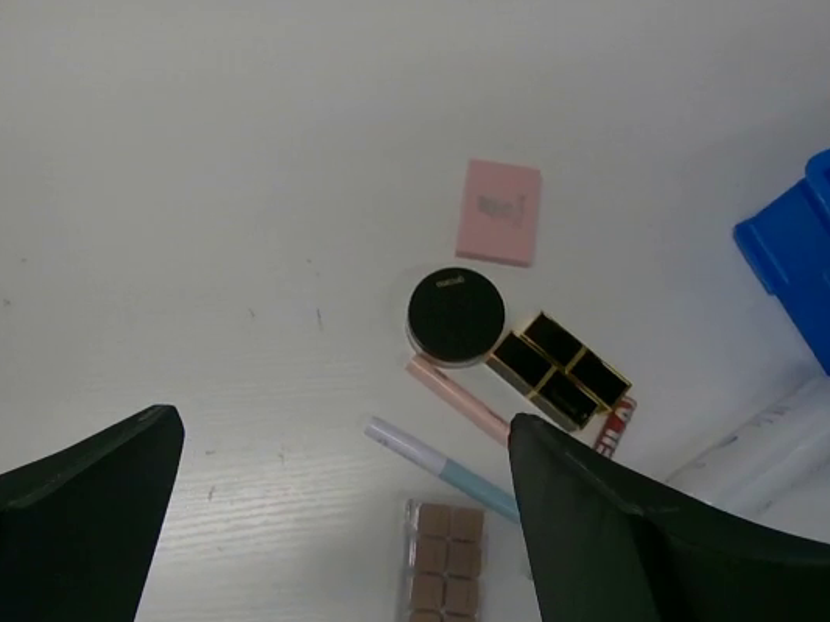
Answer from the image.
The width across the round black compact works out to 6.1 cm.
Looking through the camera, the brownish-pink palette is about 36.1 cm away.
The straight-line distance between the round black compact at x=453, y=309 and the brownish-pink palette at x=439, y=602 is 17.8 cm.
The distance between the lens and the pink pencil is 40.0 cm.
